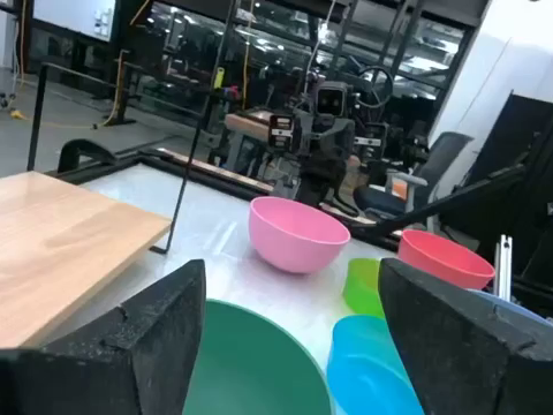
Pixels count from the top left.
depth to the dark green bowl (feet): 1
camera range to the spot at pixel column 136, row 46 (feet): 11
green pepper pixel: No green pepper in this image.
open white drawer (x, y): No open white drawer in view.
